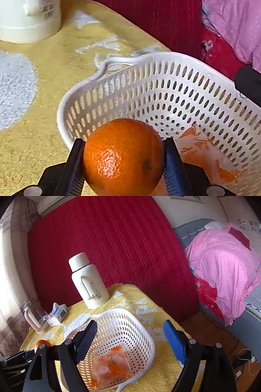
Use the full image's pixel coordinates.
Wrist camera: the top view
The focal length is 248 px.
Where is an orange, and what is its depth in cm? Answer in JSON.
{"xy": [122, 159], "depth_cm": 9.4}
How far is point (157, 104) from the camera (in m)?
0.281
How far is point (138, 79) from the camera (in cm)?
25.5
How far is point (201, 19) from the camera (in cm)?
130.9
